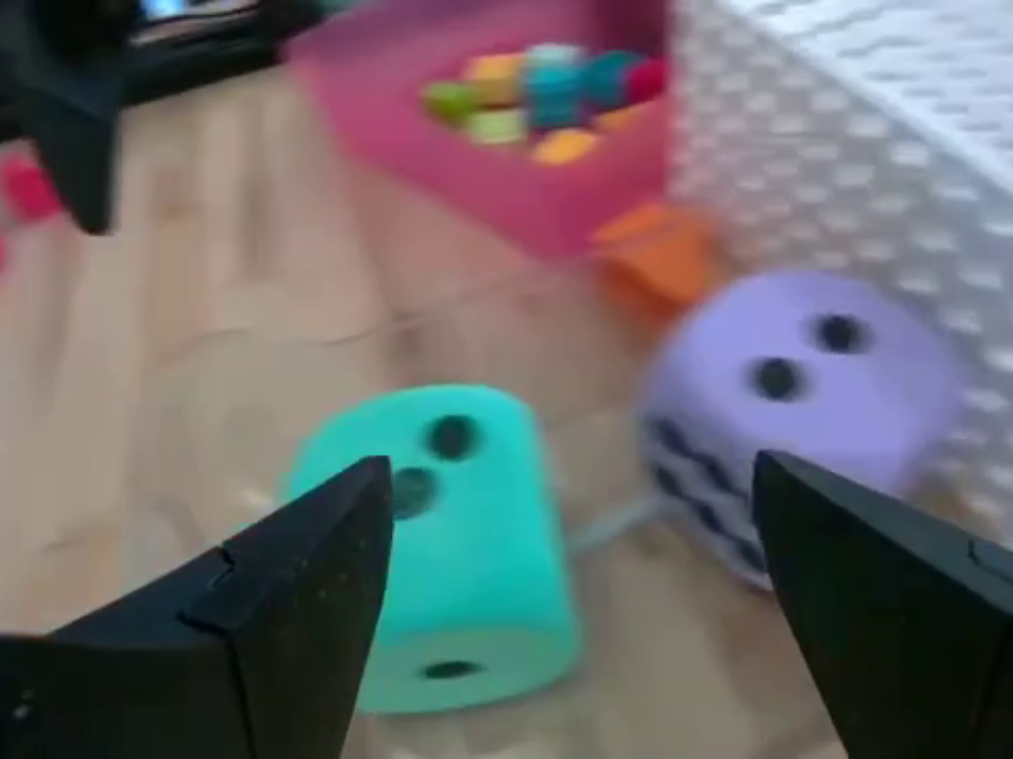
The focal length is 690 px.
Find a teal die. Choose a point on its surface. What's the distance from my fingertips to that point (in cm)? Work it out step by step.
Where the fingertips would meet: at (592, 494), depth: about 10.9 cm
Teal die: at (454, 538), depth: about 19.0 cm
Forward = object depth - fingertip depth = 19.0 - 10.9 = 8.1 cm
Right of the fingertips: about -3.0 cm
Down from the fingertips: about 2.6 cm
Distance = sqrt(forward^2 + right^2 + down^2) = sqrt(8.1^2 + (-3.0)^2 + 2.6^2) = 9.0 cm
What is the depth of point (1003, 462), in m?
0.232
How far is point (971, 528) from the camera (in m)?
0.256
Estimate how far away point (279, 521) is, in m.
0.081
